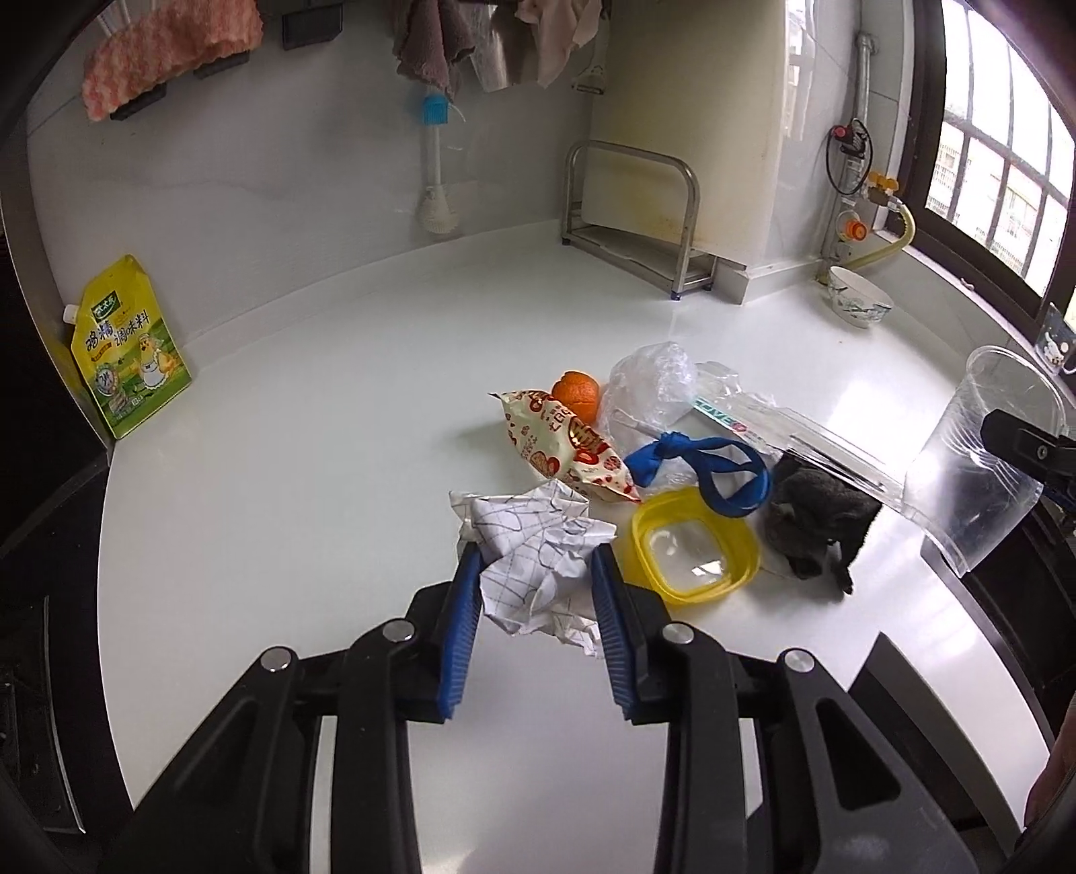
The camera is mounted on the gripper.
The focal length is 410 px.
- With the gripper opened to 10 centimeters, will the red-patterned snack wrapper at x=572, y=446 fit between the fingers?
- yep
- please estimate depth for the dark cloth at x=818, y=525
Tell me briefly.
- Somewhere near 19.6 centimeters.
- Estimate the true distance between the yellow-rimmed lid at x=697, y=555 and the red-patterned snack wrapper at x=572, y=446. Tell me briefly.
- Estimated: 9.9 centimeters.
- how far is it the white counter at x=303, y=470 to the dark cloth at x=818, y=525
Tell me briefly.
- Best guess: 33.9 centimeters.
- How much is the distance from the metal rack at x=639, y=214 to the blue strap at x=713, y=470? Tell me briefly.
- ~36.1 centimeters
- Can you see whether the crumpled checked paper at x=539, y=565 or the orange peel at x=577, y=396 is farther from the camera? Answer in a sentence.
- That would be the orange peel.
